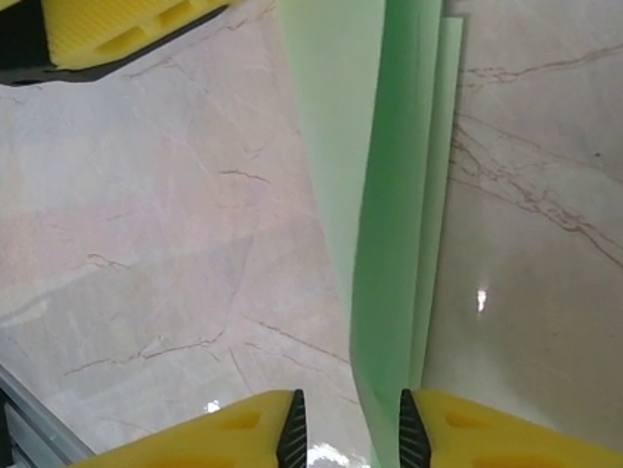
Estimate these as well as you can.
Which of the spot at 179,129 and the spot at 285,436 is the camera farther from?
spot at 179,129

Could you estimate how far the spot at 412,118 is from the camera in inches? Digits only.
4.0

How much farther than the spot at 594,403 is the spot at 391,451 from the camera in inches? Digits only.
1.3

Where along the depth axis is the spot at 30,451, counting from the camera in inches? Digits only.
13.3

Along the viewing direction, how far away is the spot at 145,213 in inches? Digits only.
7.2

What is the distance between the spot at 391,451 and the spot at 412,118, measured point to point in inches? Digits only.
2.7

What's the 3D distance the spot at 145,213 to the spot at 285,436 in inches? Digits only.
4.7

